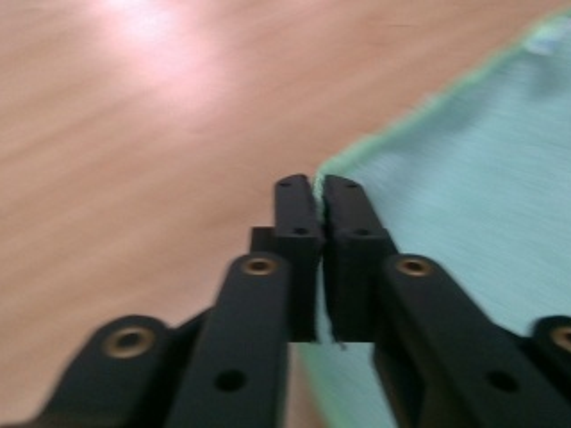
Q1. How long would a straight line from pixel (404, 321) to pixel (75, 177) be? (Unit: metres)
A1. 0.182 m

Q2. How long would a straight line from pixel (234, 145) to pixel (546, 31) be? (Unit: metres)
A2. 0.211 m

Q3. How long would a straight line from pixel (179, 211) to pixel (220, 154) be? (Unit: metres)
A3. 0.037 m

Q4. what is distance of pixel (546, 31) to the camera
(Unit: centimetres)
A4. 24.1 cm

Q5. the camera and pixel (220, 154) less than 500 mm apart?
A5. yes

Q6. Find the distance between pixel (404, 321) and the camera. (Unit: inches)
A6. 2.5 in

